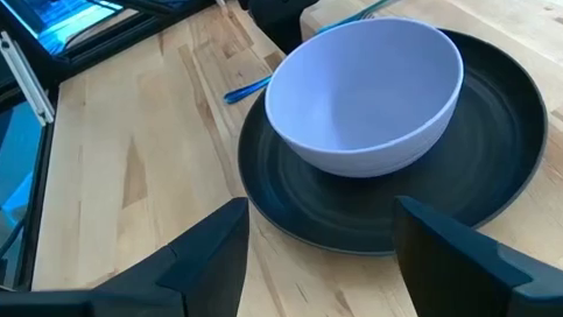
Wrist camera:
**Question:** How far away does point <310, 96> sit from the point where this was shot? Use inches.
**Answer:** 14 in

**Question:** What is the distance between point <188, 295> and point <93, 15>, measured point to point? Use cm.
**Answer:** 82 cm

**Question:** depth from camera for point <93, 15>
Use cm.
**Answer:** 74 cm

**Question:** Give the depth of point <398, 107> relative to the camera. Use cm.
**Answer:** 34 cm

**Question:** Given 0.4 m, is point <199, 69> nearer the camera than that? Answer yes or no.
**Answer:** no

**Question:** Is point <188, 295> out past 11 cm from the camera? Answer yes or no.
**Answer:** no

